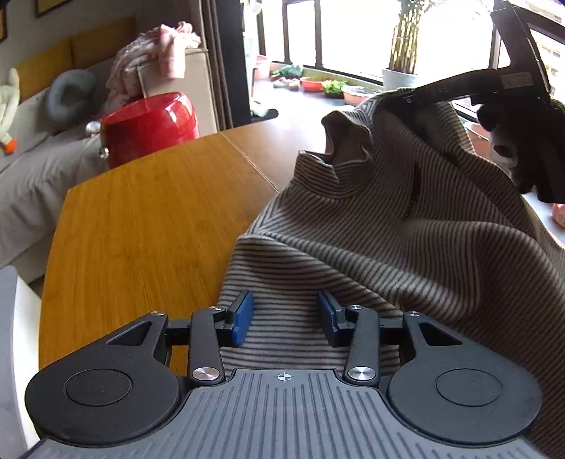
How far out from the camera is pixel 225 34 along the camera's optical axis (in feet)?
3.559

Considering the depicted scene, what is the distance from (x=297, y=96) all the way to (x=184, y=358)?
8.801ft

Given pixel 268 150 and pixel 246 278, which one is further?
pixel 268 150

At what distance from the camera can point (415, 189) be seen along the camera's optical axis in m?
0.198

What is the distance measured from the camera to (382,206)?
205 mm

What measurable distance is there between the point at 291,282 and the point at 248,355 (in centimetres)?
5.0

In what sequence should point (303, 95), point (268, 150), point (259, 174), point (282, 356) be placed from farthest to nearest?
point (303, 95)
point (268, 150)
point (259, 174)
point (282, 356)

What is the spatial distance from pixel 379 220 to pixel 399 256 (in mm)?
38

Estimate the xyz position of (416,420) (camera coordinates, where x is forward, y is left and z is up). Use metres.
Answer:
(0.041, -0.029, -0.040)

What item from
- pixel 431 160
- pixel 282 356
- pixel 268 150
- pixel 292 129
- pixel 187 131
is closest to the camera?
pixel 282 356

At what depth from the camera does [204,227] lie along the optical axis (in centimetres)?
23.4

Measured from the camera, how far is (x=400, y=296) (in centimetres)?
14.0

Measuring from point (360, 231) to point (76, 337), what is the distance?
0.243 meters

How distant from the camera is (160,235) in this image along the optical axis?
9.02 inches

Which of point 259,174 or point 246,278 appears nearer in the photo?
point 246,278

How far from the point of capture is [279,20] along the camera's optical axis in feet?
9.058

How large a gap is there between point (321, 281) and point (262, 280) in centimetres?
3.7

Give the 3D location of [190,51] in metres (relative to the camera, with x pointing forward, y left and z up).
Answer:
(0.688, 0.310, 0.601)

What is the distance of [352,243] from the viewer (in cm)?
18.9

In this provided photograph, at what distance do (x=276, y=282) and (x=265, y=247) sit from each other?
0.026 meters

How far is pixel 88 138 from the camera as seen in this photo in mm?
703

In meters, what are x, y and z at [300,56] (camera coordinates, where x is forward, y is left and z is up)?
(2.881, -0.216, 2.287)
